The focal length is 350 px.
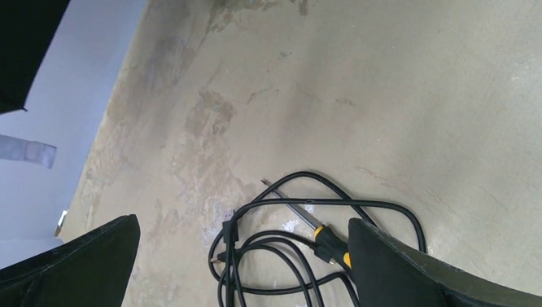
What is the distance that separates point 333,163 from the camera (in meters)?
0.400

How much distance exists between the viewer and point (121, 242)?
126mm

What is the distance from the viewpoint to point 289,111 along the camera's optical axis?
0.440m

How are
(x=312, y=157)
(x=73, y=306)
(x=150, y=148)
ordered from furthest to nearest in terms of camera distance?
(x=150, y=148)
(x=312, y=157)
(x=73, y=306)

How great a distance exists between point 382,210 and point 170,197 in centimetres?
31.7

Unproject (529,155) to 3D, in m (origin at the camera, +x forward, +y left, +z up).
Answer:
(0.307, -0.222, -0.002)

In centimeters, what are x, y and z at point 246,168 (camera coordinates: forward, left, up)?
(46.2, 3.2, -2.0)

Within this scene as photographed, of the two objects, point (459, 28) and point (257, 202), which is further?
point (257, 202)

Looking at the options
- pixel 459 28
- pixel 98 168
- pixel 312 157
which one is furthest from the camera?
pixel 98 168

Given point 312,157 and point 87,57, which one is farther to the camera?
point 87,57

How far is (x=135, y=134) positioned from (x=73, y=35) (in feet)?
0.650

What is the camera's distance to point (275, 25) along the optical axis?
469 millimetres

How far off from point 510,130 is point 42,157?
70.9 centimetres

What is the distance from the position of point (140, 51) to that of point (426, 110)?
19.18 inches

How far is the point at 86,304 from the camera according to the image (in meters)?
0.099

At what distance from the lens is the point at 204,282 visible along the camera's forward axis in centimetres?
47.4

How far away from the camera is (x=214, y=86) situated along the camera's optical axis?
0.512m

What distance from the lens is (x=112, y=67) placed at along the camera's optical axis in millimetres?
650

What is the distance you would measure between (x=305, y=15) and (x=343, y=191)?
8.86 inches

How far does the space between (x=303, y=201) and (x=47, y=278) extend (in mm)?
337

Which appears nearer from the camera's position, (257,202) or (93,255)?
(93,255)

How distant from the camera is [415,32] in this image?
37.3 centimetres

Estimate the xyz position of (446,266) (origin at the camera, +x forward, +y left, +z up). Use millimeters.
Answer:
(93, -46, -30)
